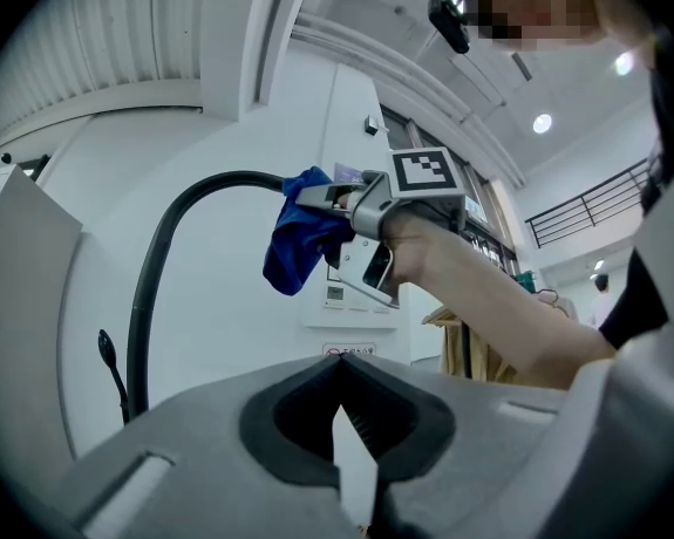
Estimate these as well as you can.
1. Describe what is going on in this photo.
A person's arm reaches in from the right, wearing or holding a grey gripper device with a black-and-white square marker, which holds a blue cloth against a curved black tube. Another gripper's dark jaws are at the bottom of the view. Behind them is a bright white room with ceiling lights and a railing on an upper level.
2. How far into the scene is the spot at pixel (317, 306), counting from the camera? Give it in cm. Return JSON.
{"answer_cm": 66}
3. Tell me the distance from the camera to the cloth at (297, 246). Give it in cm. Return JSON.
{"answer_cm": 21}
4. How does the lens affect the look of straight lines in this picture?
It makes them look curved
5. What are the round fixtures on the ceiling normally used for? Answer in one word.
Lighting
